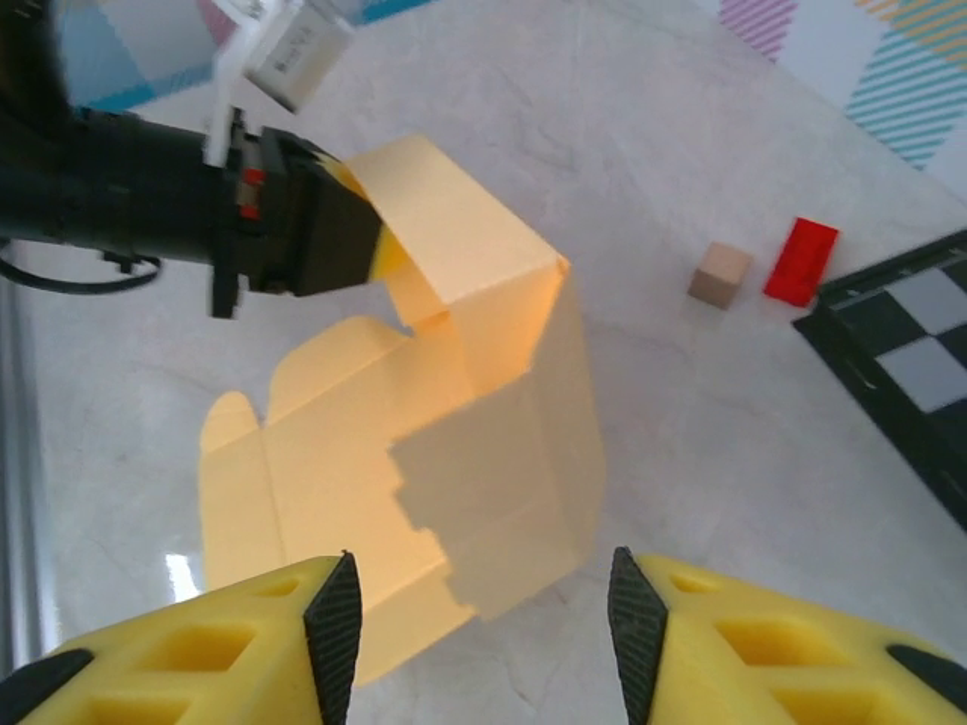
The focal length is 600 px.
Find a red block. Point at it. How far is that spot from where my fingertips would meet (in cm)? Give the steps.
Where the fingertips would meet: at (485, 588), depth ≈ 9.3 cm
Red block: at (797, 275), depth ≈ 41.1 cm
Ahead = object depth - fingertip depth = 41.1 - 9.3 = 31.8 cm
Right of the fingertips ≈ 22.2 cm
Down from the fingertips ≈ -9.7 cm
Distance = sqrt(ahead^2 + right^2 + down^2) = sqrt(31.8^2 + 22.2^2 + (-9.7)^2) = 40.0 cm
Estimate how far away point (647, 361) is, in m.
0.41
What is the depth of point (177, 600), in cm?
35.5
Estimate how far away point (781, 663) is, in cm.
6.9
